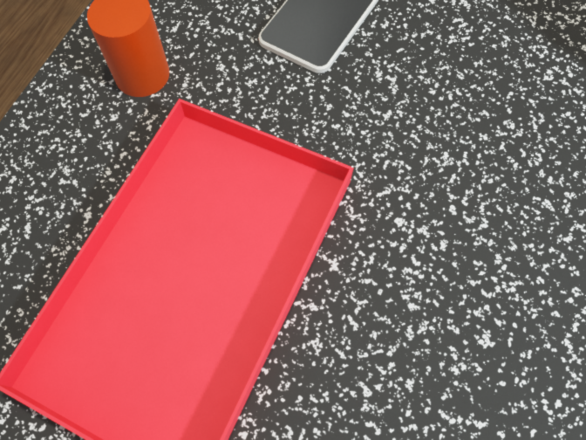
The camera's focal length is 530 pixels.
Operator: i need the depth for the tray seen at x=180, y=285
Give it in mm.
Robot: 392 mm
Operator: What is the depth value of the cylinder seen at x=130, y=44? Give it in mm.
Robot: 405 mm
Operator: Distance of the cylinder seen at x=130, y=44 relative to the surface at x=73, y=387? Give it in mm.
Robot: 259 mm
Operator: Work out which of the surface at x=398, y=5 and the surface at x=214, y=249 is closer to the camera.
Robot: The surface at x=214, y=249
Operator: Would you say the surface at x=73, y=387 lies more than 200 mm from where the camera is?
Robot: Yes
Operator: I'm wondering how far the surface at x=374, y=144 is from the surface at x=172, y=317. Give it in mm.
Robot: 216 mm
Operator: Camera distance of the surface at x=374, y=144? Give it in mm.
Robot: 446 mm
